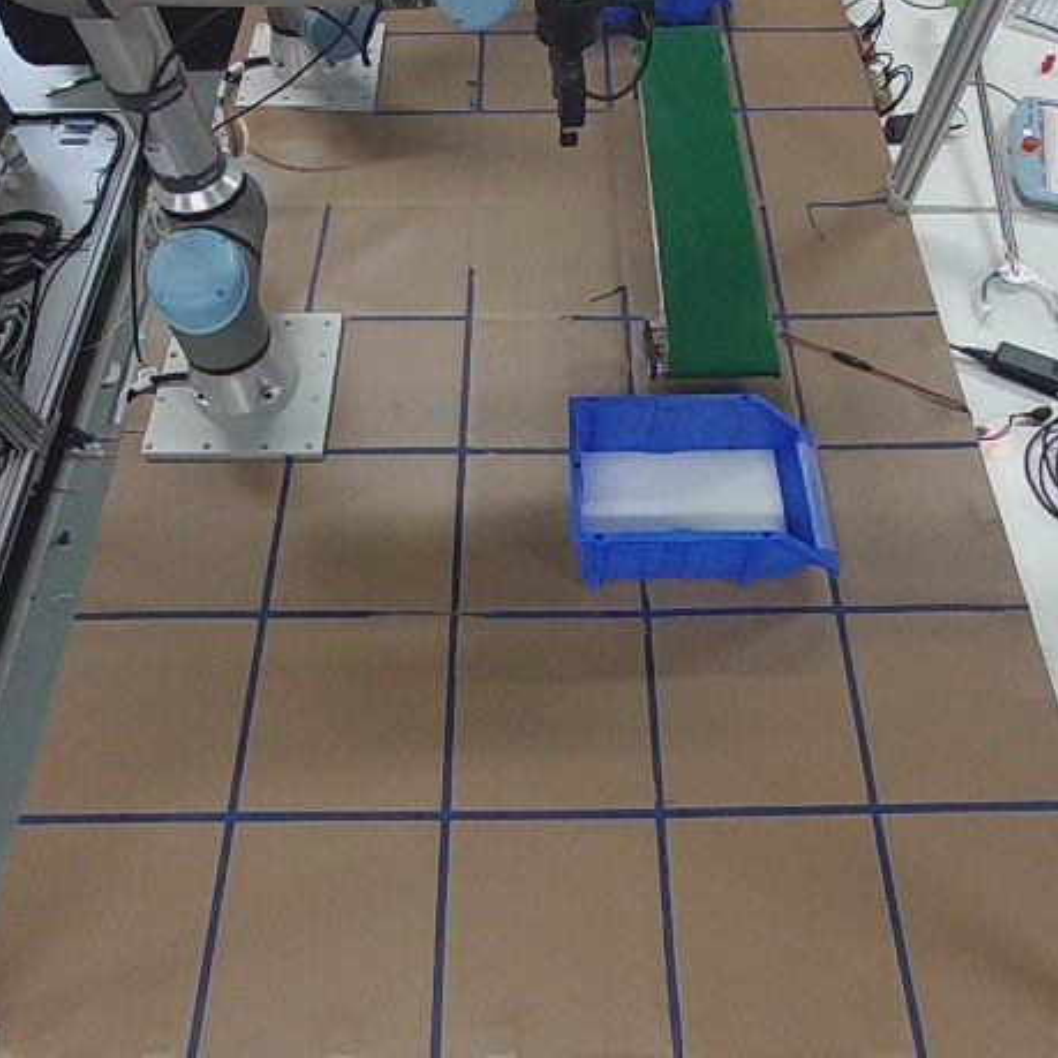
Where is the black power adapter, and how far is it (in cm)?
(1017, 363), 132.4 cm
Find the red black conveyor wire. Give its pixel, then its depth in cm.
(844, 358), 125.5 cm
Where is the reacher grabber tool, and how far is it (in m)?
(1013, 270), 1.427 m
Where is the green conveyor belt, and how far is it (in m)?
(715, 312), 1.213 m
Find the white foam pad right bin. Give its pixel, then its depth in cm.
(618, 489), 111.2 cm
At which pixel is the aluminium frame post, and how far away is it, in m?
(983, 17), 1.124 m
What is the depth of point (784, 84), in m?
1.57
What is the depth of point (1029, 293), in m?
1.41
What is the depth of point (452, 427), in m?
1.20
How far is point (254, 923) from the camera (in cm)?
89.4
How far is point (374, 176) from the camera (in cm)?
145.5
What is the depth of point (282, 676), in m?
1.03
